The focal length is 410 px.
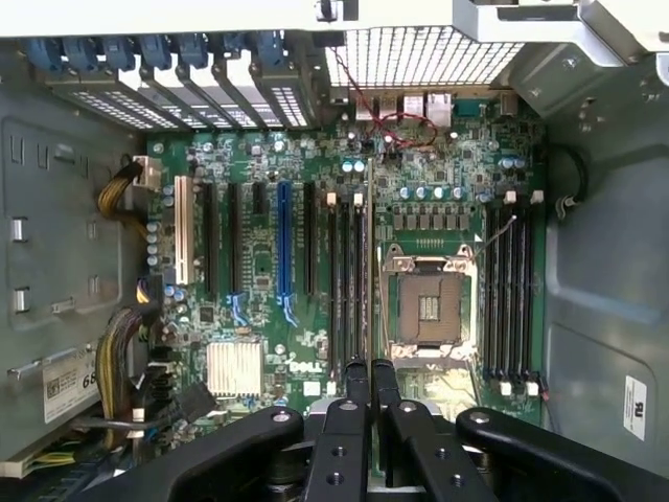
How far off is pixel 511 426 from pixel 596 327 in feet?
0.66

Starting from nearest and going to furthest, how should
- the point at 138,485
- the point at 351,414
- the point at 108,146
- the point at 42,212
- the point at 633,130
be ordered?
1. the point at 138,485
2. the point at 351,414
3. the point at 633,130
4. the point at 42,212
5. the point at 108,146

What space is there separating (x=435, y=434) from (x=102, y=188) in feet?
0.94

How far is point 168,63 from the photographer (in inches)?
8.55

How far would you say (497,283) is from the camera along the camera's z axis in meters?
0.33

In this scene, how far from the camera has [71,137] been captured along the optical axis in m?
0.26

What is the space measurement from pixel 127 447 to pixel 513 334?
306 mm

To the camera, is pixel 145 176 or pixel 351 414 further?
pixel 145 176

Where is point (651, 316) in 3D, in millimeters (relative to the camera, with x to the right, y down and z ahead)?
(160, 31, 204)

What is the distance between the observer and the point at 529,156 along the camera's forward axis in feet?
1.06

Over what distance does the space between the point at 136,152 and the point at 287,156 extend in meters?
0.12

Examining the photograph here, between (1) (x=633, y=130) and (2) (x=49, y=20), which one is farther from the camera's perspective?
(1) (x=633, y=130)

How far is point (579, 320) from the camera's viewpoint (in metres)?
0.28

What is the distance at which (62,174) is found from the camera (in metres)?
0.25

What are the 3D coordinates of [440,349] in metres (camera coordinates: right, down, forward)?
(0.086, 0.076, 0.329)

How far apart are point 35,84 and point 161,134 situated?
110mm

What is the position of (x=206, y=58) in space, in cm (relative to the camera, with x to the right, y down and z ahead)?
(-6.8, -10.5, 21.6)

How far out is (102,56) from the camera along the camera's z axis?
0.22 metres

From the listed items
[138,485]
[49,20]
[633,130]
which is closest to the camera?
[138,485]

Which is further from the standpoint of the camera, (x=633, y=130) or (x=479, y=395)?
(x=479, y=395)

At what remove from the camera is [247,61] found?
22.1 cm

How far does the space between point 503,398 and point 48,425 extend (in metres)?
0.32

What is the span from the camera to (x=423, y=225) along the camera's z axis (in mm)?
323
